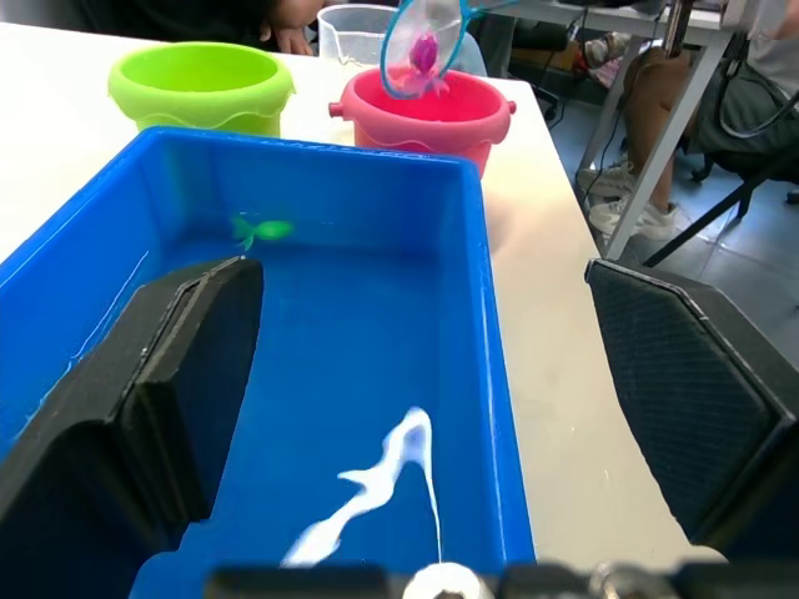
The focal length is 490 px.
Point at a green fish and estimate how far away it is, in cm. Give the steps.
Location: (270, 230)
Edge pixels: (233, 232), (282, 237)
Apparent span = √((282 − 233)² + (237 − 232)²) = 49 px
Physical span ≈ 3.0 cm
Depth = focal length × physical span / apparent span = 490 × 3.0 / 49 = 30.0 cm
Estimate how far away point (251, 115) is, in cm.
30.0
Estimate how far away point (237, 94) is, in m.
0.29
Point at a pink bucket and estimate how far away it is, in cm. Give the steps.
Location: (417, 130)
Edge pixels: (343, 93), (506, 132)
Apparent span = √((506 − 343)² + (132 − 93)²) = 168 px
Physical span ≈ 10.7 cm
Depth = focal length × physical span / apparent span = 490 × 10.7 / 168 = 31.2 cm
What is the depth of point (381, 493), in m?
0.19
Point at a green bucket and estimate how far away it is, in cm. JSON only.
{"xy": [170, 75], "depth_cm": 35.1}
